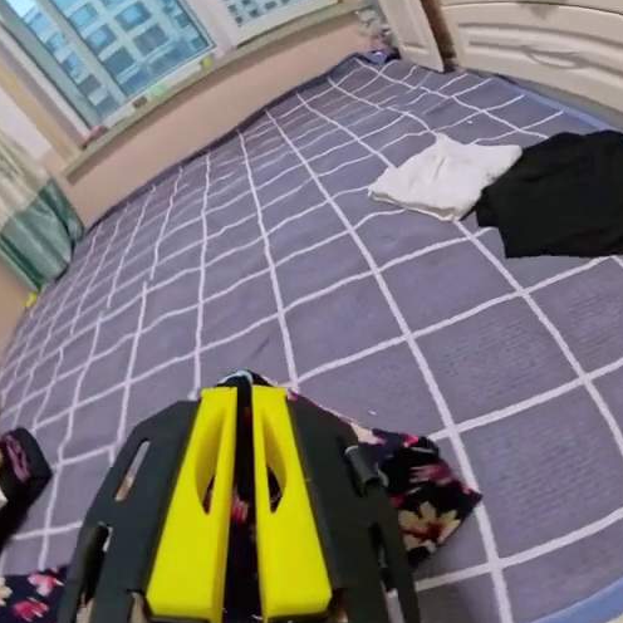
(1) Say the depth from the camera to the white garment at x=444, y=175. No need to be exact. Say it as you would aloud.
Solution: eighty-one centimetres
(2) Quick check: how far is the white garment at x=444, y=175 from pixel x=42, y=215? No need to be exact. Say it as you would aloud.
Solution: two hundred nine centimetres
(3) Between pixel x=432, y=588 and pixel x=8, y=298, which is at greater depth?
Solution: pixel x=8, y=298
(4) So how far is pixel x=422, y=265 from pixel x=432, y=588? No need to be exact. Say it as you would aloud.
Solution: fifty-four centimetres
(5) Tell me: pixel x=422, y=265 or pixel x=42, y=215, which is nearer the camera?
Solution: pixel x=422, y=265
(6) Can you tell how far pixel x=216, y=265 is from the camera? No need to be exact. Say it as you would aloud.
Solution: ninety-nine centimetres
